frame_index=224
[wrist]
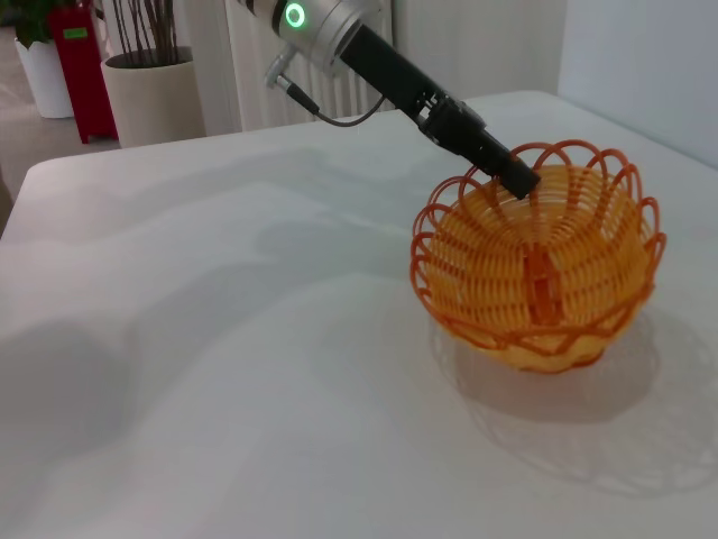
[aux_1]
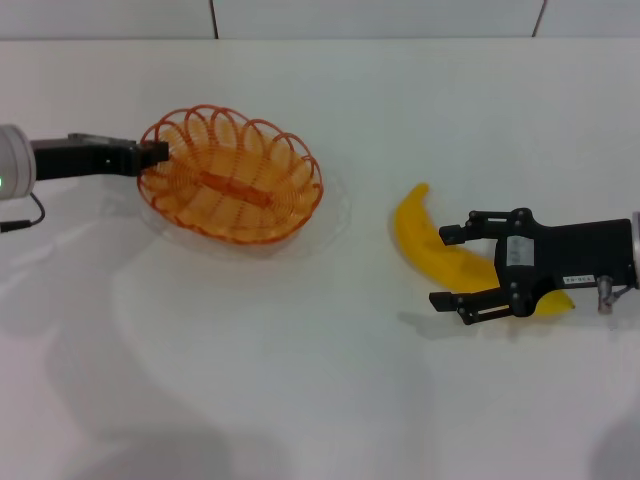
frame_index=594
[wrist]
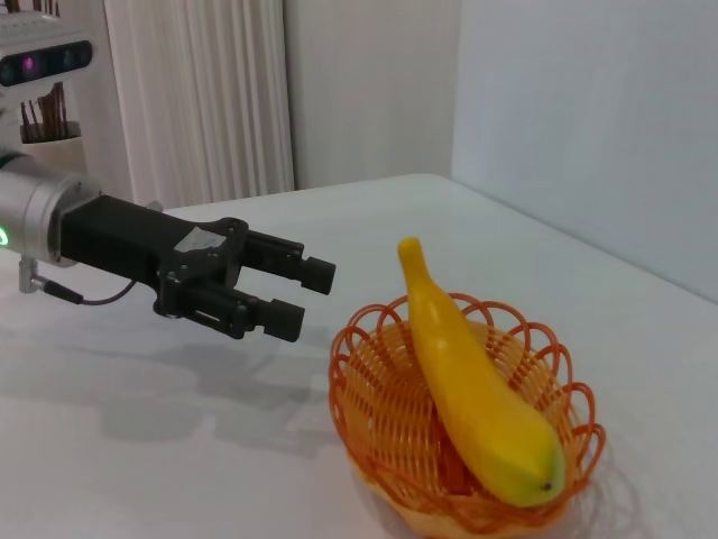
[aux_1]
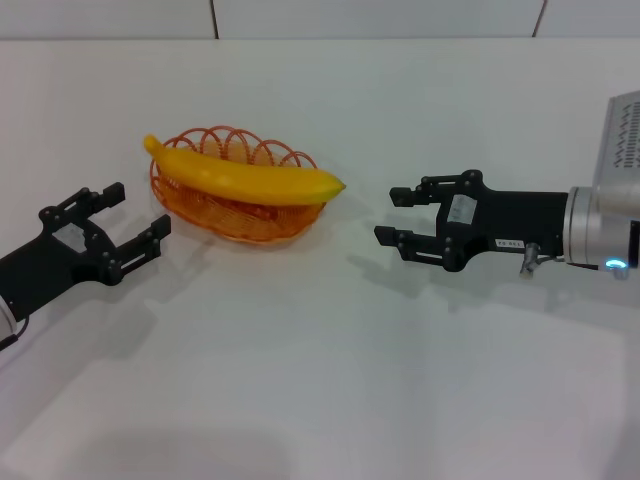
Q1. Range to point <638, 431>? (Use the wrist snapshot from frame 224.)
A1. 0.325 meters.

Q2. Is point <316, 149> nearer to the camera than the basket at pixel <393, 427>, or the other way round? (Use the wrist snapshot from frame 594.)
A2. The basket at pixel <393, 427>.

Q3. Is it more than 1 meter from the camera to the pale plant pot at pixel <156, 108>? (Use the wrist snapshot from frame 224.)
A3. Yes.

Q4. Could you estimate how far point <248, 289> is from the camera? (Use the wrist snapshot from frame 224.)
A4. 0.462 meters.

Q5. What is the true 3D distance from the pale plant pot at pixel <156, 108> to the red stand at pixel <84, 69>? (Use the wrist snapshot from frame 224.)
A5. 0.866 meters.

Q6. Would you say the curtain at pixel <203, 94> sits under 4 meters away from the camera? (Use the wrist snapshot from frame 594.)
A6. Yes.

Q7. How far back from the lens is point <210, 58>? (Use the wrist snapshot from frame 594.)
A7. 1.698 meters.

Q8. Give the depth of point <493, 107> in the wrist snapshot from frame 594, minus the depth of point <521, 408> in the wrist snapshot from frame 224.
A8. 0.389 meters.

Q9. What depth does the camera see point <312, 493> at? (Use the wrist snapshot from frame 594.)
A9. 0.327 meters.

